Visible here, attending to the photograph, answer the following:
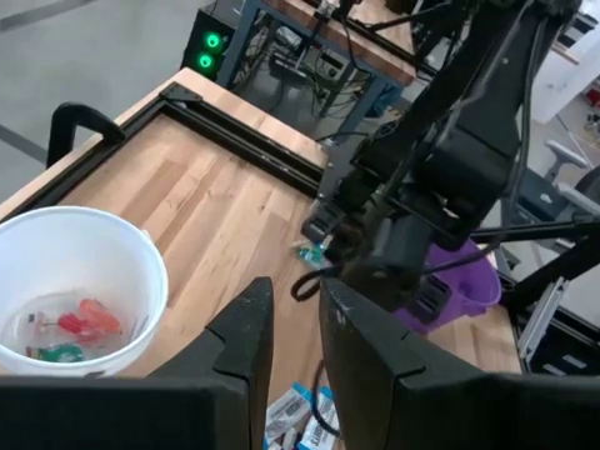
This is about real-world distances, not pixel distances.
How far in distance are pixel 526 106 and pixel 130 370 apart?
1.428 feet

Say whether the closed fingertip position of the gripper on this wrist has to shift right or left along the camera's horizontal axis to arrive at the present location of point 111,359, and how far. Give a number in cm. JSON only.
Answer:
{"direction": "left", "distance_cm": 13.7}

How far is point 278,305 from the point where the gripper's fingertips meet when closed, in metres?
0.431

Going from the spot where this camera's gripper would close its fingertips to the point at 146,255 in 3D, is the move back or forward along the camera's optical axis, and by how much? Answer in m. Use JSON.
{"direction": "forward", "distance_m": 0.246}

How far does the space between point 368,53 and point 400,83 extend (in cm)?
17.3

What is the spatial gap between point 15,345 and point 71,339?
4.7 cm

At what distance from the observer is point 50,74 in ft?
6.336

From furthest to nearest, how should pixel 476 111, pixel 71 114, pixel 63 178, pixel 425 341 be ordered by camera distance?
pixel 71 114
pixel 63 178
pixel 476 111
pixel 425 341

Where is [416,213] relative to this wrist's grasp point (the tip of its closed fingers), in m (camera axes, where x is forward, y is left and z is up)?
(0.241, -0.098, 0.030)

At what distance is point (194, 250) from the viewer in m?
0.524

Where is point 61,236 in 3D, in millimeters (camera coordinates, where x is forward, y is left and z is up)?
(345, 214, -11)

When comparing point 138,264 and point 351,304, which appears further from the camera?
point 138,264

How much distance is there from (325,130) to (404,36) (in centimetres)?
93.1

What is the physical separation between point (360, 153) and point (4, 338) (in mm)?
541

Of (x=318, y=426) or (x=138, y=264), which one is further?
(x=318, y=426)

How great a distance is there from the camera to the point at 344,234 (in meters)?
0.488

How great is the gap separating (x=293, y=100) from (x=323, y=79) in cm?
28.4

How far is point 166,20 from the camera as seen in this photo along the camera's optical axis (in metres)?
2.914

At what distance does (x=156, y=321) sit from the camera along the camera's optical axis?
1.029 ft

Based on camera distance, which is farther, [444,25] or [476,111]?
[444,25]

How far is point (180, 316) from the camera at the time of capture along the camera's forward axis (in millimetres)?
451

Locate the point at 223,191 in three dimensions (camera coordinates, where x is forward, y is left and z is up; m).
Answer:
(0.624, 0.121, 0.052)

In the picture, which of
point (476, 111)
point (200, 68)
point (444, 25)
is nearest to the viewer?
point (476, 111)

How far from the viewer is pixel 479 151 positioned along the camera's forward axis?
0.334 meters

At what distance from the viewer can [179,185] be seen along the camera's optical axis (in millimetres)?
588

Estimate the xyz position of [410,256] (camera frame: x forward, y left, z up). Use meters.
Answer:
(0.331, -0.087, -0.025)

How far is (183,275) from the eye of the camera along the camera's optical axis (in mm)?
490
